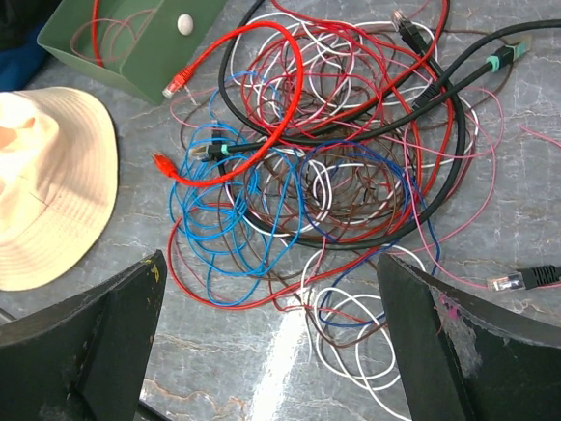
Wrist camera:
The spot at 189,179 is at a depth of 0.39 metres.
The distance from the camera to the spot at 307,323 is 0.30 metres.
The camera sees the spot at 395,410 at a depth of 0.26 metres.
